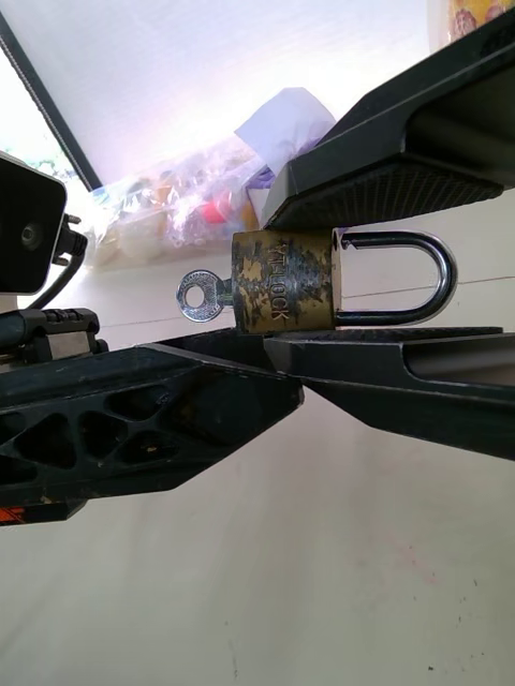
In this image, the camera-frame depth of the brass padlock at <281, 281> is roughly 3.6 in.
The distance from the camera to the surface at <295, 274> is 3.6 in.
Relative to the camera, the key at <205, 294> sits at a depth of 3.9 in.
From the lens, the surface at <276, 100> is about 14.8 in away.
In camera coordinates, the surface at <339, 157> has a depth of 2.5 in.
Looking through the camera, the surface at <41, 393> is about 3.2 in away.
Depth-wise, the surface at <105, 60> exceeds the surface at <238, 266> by 24.3 in.
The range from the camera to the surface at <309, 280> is 3.6 in.
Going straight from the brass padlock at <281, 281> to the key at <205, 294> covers 0.7 in.
